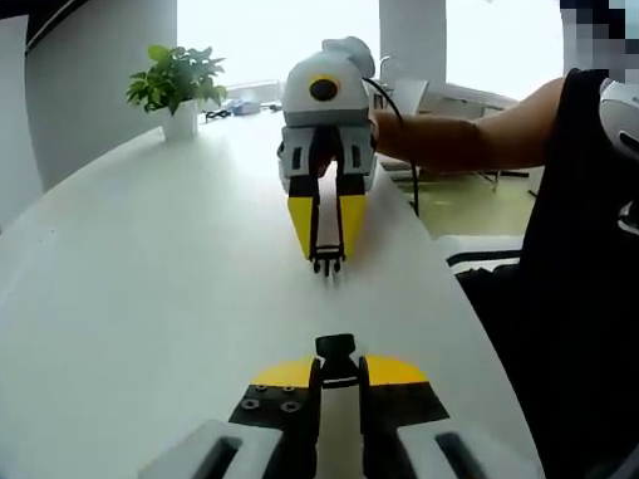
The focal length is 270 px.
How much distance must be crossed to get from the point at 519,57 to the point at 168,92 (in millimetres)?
2962

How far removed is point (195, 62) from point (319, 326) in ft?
3.05

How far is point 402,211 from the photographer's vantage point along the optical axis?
0.28 m

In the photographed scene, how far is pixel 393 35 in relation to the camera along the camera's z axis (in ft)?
5.43

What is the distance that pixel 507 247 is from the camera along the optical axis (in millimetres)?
454

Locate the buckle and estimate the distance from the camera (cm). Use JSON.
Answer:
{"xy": [337, 348], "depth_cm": 12.5}

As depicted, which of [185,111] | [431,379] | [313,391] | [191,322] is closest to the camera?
[313,391]

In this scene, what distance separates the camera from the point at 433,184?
2175 mm

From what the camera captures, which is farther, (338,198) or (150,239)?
(150,239)

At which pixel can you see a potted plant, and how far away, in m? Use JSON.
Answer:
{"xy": [177, 88], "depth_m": 0.661}

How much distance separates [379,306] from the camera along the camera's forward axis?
0.572 ft

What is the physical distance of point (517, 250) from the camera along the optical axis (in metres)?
0.44

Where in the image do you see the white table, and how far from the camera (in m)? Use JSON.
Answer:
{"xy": [131, 297], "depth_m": 0.186}

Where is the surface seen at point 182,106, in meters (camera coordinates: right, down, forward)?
(-0.467, -0.444, 0.729)

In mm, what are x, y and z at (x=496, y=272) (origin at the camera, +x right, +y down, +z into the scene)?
(307, 59, 386)

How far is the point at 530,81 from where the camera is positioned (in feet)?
5.65

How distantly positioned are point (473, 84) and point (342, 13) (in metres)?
1.36

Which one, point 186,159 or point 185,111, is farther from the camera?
point 185,111

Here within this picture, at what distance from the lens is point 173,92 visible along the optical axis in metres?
0.66

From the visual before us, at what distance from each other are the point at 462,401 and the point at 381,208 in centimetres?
21.5
